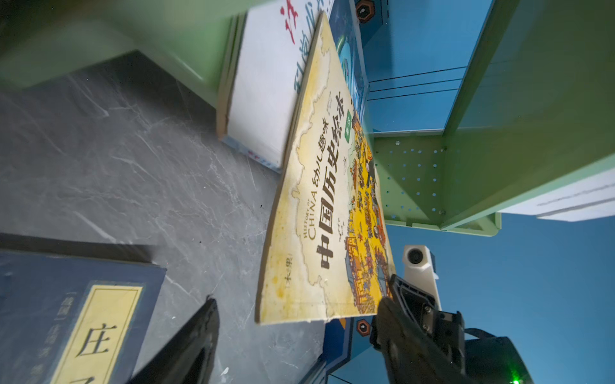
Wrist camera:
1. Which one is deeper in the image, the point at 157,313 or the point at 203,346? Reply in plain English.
For the point at 203,346 versus the point at 157,313, the deeper object is the point at 157,313.
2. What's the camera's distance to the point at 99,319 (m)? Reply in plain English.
The camera is separated from the point at 99,319 by 0.146 metres.
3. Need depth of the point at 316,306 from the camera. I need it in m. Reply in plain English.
The camera is separated from the point at 316,306 by 0.111 metres.
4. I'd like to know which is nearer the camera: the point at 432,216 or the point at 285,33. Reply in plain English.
Comparing the point at 432,216 with the point at 285,33, the nearer to the camera is the point at 285,33.
